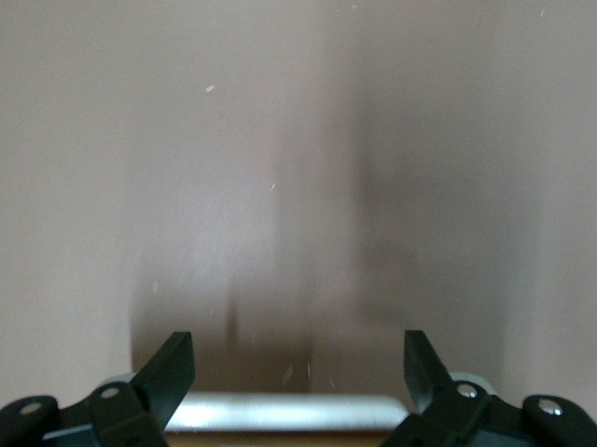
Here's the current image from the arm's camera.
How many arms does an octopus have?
Eight arms
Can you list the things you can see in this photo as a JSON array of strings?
["silver metal bar", "black gripper fingers", "greyish-beige surface"]
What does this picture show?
A shiny silver bar lies between two black gripper fingers, in front of a smooth greyish-beige surface with blurry reflections and a few pale specks.
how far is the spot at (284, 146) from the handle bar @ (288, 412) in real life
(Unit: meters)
0.177 meters.
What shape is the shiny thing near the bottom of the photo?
It looks like a long, rounded cylinder.
